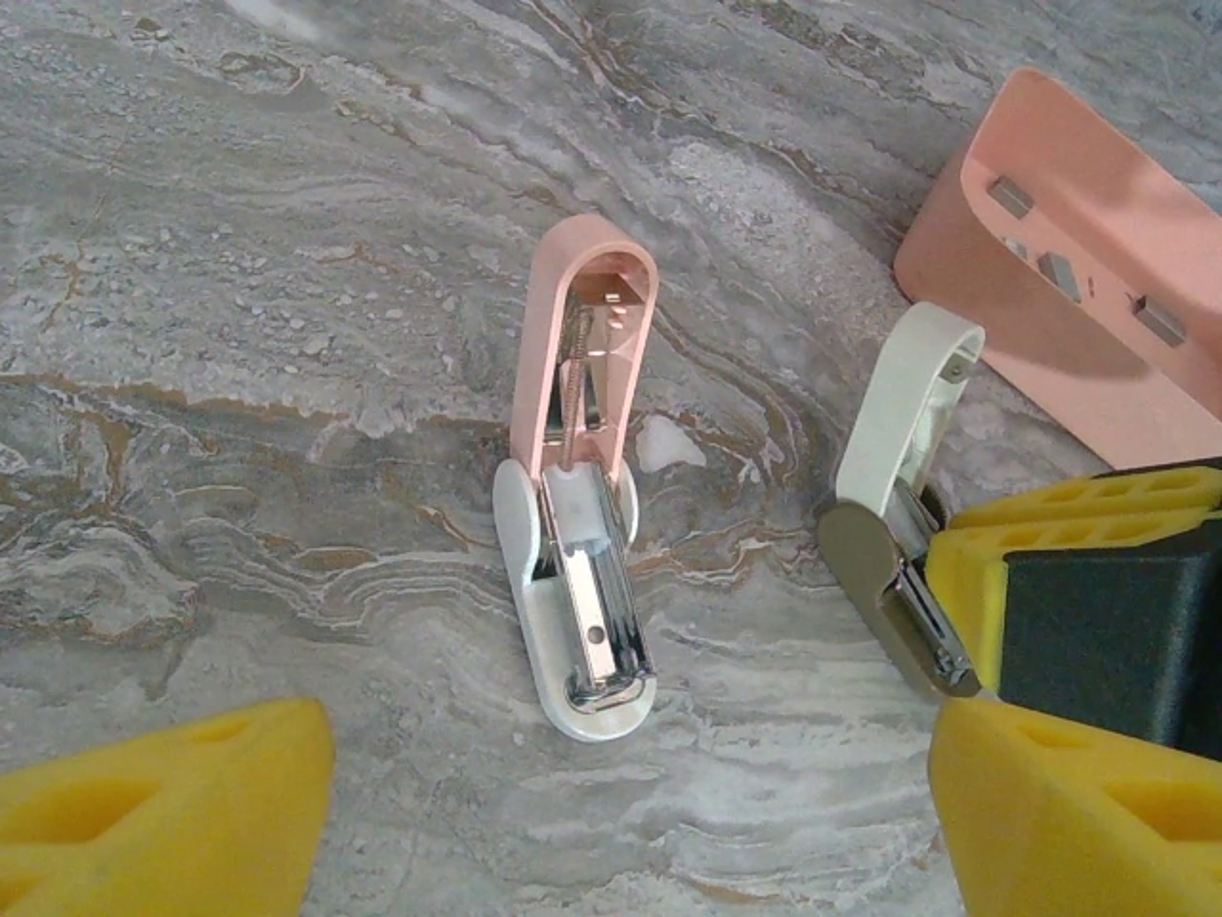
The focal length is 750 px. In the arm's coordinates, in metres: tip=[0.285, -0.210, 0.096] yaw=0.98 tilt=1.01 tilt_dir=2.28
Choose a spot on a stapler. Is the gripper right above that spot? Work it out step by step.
Stapler: pixel (566, 507)
Going straight down, the gripper lands at: (483, 795)
Error right in the image ≈ 0.009 m
Error up in the image ≈ 0.059 m
Image right, in the arm's axes = (cos(yaw), sin(yaw)) = (cos(0.98), sin(0.98)) = (0.557, 0.830)
Image up, in the arm's axes = (-sin(yaw), cos(yaw)) = (-0.830, 0.557)
Move = error right * image right + error up * image up = 0.009 * (0.557, 0.830) + 0.059 * (-0.830, 0.557) = (-0.044, 0.040) m
Target = tip + move = (0.285, -0.210) + (-0.044, 0.040) = (0.241, -0.170) m
Distance to move = sqrt((-0.044)^2 + 0.040^2) = 0.059 m
Lined up (within 0.02 m)? 0.059 >= 0.02, so no
